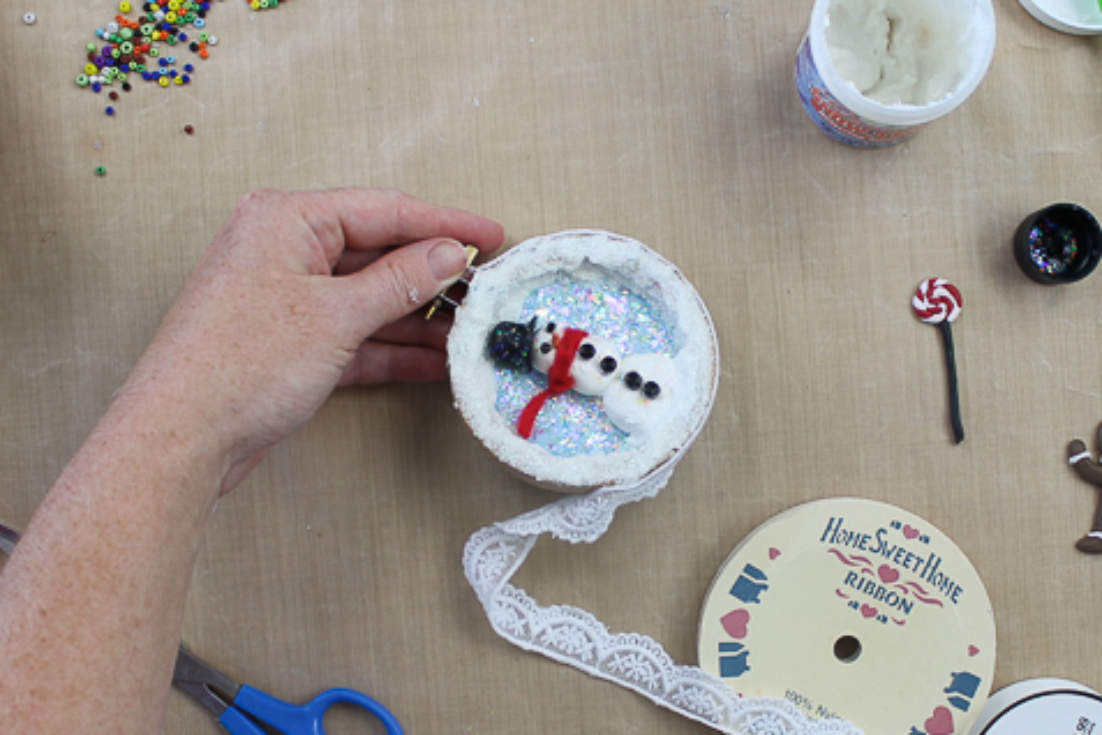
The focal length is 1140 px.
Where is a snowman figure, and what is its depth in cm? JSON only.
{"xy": [585, 373], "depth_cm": 31.9}
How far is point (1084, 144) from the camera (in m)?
0.359
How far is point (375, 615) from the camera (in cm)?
35.9
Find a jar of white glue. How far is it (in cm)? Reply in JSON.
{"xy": [895, 42], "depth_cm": 33.9}
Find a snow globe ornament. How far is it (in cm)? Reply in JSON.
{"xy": [583, 359], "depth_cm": 31.7}
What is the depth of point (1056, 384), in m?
0.357
